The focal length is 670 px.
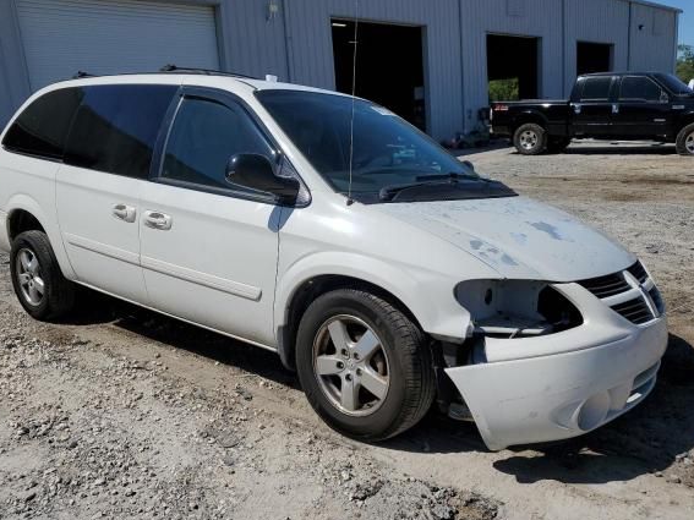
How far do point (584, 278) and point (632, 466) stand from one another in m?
0.89

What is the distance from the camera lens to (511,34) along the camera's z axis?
24.5m

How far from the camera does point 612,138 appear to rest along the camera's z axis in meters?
16.7

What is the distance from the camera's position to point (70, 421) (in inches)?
137

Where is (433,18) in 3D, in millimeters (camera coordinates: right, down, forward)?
(2688, -7467, 20837)

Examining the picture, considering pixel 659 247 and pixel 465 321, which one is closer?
pixel 465 321

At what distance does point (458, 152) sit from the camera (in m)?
20.8

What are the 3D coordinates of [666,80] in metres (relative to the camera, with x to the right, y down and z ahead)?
(7.51, -4.23, 15.92)

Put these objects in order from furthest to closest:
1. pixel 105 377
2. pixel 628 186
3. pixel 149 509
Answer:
pixel 628 186
pixel 105 377
pixel 149 509

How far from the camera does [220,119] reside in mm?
3817

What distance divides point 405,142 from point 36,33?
9568mm

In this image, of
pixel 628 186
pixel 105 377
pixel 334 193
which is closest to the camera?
pixel 334 193

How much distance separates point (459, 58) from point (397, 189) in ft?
65.8

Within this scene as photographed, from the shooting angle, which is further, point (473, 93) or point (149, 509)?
point (473, 93)

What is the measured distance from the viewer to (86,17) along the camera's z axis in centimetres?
1187

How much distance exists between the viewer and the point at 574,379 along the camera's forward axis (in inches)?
107

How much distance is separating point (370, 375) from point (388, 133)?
173 centimetres

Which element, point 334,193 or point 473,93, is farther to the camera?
point 473,93

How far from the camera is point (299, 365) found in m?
3.33

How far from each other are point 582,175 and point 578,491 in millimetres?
11568

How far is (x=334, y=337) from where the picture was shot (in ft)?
10.4

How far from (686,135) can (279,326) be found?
1492 cm

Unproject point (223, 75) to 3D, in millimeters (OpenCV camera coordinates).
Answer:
(-768, -1147, 4142)
